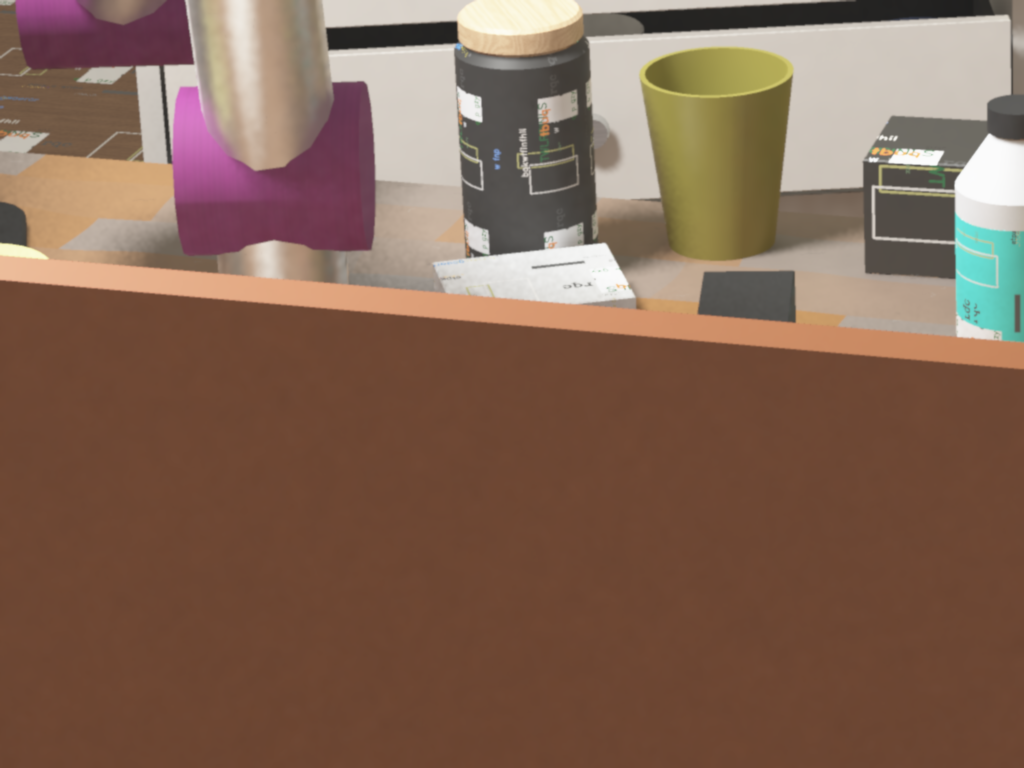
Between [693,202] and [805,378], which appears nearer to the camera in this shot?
[805,378]

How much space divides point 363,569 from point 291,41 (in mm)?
705

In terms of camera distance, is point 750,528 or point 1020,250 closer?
point 750,528

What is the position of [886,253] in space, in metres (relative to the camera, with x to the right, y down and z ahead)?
(0.198, -0.069, 2.351)

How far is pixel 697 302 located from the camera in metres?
2.334

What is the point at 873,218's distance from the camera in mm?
2345

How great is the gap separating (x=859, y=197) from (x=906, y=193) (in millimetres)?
1136

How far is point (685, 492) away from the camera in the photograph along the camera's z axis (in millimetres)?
1376

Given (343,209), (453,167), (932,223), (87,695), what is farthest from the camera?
(453,167)

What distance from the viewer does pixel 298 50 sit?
6.889ft

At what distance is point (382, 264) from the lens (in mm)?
2406

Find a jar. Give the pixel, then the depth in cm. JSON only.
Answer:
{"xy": [525, 127], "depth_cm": 231.7}

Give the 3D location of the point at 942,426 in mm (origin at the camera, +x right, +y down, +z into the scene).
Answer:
(130, 13, 1338)

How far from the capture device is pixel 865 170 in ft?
7.663

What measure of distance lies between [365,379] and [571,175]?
0.947m

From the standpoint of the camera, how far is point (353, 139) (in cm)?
214.0

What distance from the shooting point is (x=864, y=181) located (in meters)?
2.338

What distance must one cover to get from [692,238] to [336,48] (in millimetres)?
1185
